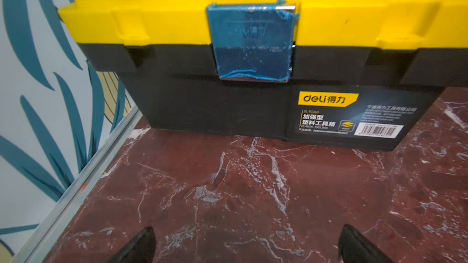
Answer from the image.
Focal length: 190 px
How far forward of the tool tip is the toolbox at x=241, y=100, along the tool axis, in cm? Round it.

Approximately 13 cm.

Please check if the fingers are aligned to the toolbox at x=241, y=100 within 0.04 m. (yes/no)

yes

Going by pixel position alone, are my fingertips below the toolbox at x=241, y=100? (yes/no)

Yes.

